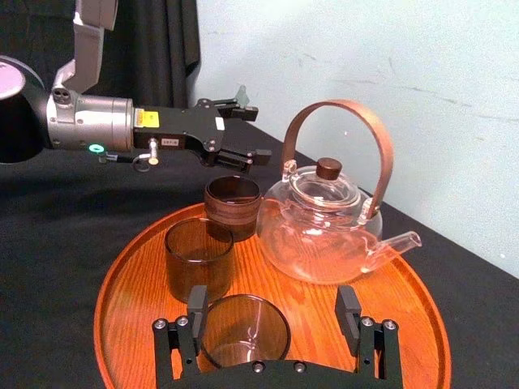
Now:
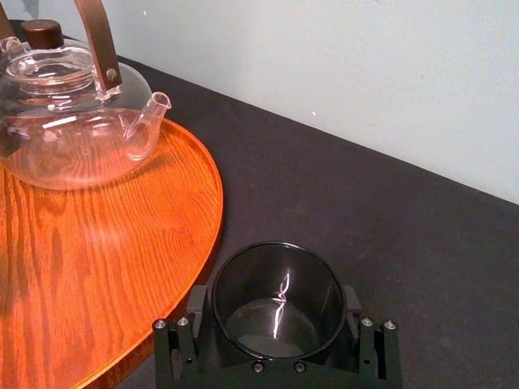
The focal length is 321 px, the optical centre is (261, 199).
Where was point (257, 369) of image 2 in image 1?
on the gripper
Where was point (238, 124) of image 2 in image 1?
[427, 249]
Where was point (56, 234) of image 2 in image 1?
[302, 320]
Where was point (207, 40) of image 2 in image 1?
[404, 169]
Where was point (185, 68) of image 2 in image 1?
[372, 183]
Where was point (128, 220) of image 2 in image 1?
hidden
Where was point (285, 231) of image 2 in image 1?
[504, 380]
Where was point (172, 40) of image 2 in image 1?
[368, 160]
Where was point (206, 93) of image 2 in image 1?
[390, 210]
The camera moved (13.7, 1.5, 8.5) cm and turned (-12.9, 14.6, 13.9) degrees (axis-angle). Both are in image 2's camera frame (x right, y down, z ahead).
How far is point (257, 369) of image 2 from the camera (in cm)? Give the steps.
Match in image 1: it moves with the camera, so can't triangulate
Depth ≈ 12.1 cm
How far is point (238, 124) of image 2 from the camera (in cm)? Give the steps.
Match in image 1: (427, 249)
Lens distortion: small
With the camera's turn undone = (427, 249) rotated by (12.9, -14.6, -13.9) degrees = (332, 147)
Shift in x = 332 - 238 = 94 px
Pixels from centre = 332 - 261 = 71 px
Depth = (focal length * move right - pixels from centre * move ahead) / shift = (321 * 13.7 - 71 * 8.5) / 94 = (4397.7 - 603.5) / 94 = 3794.2 / 94 = 40.4 cm
